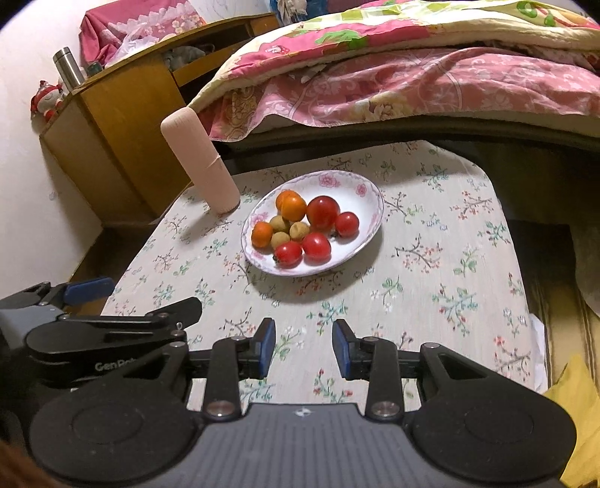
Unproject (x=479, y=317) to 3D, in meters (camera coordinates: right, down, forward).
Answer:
(0.166, 0.053, 0.221)

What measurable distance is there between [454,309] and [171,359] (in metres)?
0.245

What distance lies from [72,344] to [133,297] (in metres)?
0.341

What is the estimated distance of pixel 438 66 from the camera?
0.273 metres

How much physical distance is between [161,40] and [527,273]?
1.405 metres

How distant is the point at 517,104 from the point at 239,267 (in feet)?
1.475

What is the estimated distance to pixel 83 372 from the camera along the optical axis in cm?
9.2

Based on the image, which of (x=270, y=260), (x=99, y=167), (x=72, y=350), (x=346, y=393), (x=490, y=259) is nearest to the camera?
(x=72, y=350)

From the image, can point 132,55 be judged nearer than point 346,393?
No

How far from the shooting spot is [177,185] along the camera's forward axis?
2.831 ft

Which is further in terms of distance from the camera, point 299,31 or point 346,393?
point 299,31

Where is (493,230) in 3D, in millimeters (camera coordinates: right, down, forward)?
(223, -36, 270)

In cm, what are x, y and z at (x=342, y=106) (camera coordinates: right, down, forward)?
(5.4, -21.0, 33.5)

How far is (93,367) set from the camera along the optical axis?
9.6 centimetres

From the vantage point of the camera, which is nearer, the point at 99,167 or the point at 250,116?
the point at 250,116

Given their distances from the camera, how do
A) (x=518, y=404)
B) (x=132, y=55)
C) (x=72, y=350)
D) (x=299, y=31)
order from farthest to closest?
1. (x=132, y=55)
2. (x=299, y=31)
3. (x=72, y=350)
4. (x=518, y=404)

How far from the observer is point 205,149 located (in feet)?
1.223

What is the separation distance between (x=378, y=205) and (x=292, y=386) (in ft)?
0.715

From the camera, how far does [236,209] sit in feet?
1.508

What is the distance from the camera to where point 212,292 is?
1.165ft

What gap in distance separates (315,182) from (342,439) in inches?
14.91

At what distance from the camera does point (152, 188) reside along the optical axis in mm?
772

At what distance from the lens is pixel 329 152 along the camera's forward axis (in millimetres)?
412
